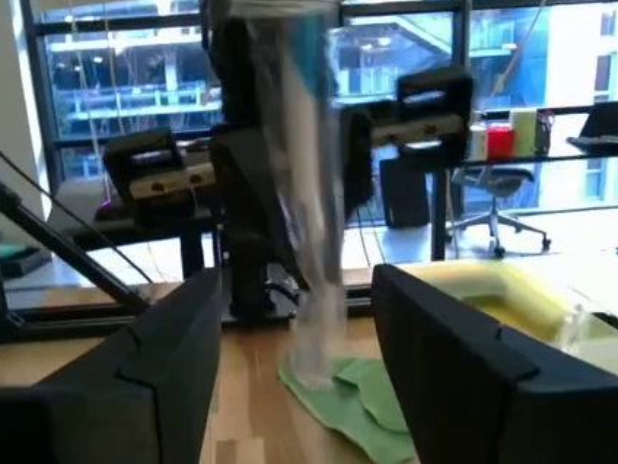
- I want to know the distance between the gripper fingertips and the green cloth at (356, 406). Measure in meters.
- 0.420 m.
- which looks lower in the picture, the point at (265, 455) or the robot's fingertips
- The point at (265, 455).
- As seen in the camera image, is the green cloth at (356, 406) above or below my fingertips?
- Below.
